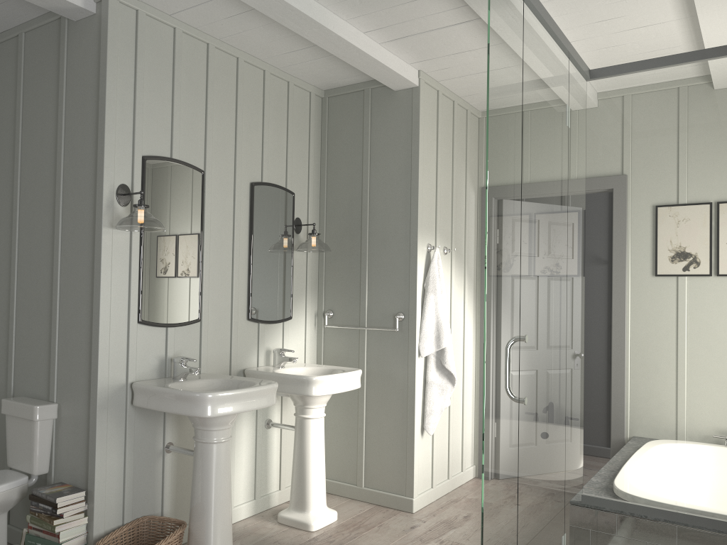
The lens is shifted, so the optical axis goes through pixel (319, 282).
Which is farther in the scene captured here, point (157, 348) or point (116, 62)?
point (157, 348)

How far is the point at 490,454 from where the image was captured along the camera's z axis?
1.75 m

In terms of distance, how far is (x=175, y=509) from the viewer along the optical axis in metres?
3.31

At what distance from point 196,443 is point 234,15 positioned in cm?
217

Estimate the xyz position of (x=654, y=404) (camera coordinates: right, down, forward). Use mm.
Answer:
(812, 295, 1520)

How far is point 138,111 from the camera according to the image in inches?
122

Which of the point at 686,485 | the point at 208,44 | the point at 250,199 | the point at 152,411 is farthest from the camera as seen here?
the point at 250,199

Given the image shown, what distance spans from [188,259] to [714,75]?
2524 mm

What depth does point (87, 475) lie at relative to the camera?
2.96 m

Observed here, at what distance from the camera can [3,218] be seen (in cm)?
347

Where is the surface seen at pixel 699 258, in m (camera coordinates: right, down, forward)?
(0.89, -0.06, 1.48)

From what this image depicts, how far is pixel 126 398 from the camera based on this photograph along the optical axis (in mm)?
3055

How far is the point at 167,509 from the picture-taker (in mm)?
3258

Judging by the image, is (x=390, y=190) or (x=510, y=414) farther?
(x=390, y=190)

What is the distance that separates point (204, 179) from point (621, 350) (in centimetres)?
245

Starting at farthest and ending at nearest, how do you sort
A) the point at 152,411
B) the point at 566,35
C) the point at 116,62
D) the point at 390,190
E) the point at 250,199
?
1. the point at 390,190
2. the point at 250,199
3. the point at 152,411
4. the point at 116,62
5. the point at 566,35

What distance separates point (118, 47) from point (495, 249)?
86.2 inches

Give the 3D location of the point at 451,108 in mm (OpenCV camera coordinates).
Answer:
(922, -1213, 4388)

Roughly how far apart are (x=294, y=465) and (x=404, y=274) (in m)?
1.36

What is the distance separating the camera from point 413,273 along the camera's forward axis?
3.96 m

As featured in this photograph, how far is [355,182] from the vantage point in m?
4.24

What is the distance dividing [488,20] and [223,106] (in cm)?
210

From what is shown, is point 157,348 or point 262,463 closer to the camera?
point 157,348
